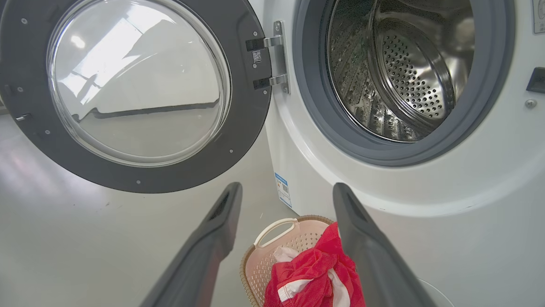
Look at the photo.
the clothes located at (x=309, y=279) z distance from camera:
0.40 m
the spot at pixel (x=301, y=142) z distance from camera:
0.57 m
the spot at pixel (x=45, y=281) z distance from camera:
0.66 m
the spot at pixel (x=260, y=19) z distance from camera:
0.50 m
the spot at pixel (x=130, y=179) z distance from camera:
0.50 m
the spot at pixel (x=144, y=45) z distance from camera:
0.40 m
